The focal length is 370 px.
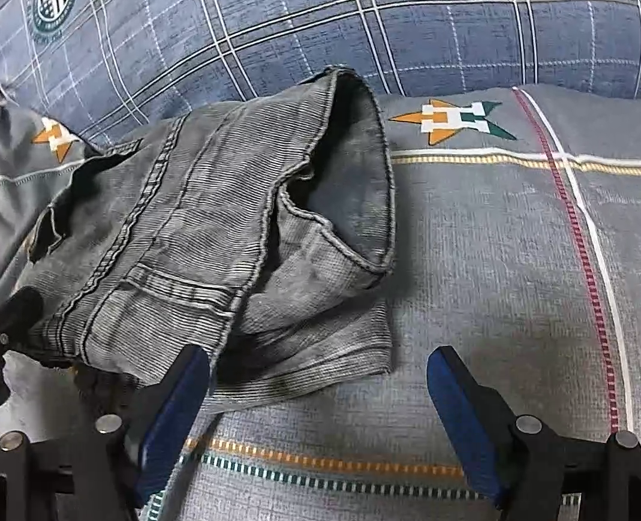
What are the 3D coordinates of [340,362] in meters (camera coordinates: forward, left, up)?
(0.163, -0.009, -0.046)

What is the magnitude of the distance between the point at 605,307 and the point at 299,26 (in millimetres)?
354

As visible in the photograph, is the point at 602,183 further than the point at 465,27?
No

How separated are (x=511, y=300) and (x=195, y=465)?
0.18 meters

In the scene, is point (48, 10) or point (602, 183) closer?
point (602, 183)

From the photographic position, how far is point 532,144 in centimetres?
24.5

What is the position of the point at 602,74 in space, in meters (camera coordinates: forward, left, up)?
(0.270, -0.305, 0.195)

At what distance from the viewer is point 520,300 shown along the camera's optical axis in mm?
169

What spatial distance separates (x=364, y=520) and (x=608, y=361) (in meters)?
0.14

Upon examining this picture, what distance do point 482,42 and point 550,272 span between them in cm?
25.3

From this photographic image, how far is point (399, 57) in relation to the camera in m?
0.32

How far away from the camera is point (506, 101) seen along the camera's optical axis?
292 mm

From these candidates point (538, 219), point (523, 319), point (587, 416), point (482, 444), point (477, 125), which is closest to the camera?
point (482, 444)

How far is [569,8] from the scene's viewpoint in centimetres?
23.9

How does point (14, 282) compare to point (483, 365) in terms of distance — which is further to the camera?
point (14, 282)

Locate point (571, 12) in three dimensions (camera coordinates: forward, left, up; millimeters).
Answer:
(241, -254, 244)

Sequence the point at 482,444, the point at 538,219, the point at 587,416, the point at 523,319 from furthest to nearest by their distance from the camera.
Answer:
the point at 538,219 → the point at 523,319 → the point at 587,416 → the point at 482,444

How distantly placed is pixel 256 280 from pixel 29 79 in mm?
563

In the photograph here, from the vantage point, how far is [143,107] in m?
0.40

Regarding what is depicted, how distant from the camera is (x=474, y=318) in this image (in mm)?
172

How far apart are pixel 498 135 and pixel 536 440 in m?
0.26

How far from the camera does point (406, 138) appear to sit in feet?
0.92

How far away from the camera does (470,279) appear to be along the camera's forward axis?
0.18 meters
